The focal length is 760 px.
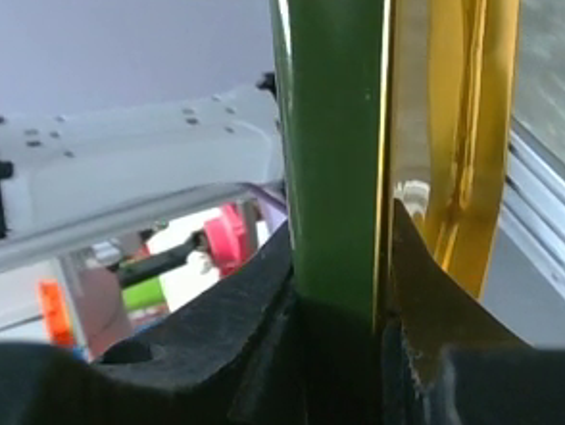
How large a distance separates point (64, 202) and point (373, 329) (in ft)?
1.505

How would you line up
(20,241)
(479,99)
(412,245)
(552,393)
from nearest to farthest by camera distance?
(552,393)
(412,245)
(479,99)
(20,241)

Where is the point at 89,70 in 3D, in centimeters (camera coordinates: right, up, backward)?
(-20.6, 15.5, -83.3)

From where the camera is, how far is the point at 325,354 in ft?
0.312

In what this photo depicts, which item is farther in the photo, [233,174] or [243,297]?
[233,174]

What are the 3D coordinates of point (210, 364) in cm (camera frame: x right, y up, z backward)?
(-0.6, -1.3, -7.1)

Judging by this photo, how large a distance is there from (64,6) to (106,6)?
41 mm

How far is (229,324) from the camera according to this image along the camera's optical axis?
0.087m

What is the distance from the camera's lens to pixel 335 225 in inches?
3.42

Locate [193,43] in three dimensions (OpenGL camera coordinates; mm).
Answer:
(-99, 190, -850)

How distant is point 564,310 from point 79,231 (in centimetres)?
37.4

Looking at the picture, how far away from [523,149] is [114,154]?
0.282 meters

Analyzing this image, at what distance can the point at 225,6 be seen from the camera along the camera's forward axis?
0.834 metres

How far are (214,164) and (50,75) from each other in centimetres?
34.8

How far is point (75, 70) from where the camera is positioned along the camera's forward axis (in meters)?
0.828

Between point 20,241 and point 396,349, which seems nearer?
point 396,349

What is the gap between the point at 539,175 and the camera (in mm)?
517

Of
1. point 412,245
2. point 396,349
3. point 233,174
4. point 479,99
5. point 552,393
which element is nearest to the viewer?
point 552,393

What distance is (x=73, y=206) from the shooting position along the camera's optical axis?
20.85 inches

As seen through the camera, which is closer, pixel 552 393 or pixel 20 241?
pixel 552 393

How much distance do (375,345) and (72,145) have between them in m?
0.451

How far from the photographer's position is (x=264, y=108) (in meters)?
0.570

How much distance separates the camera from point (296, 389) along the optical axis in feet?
0.329
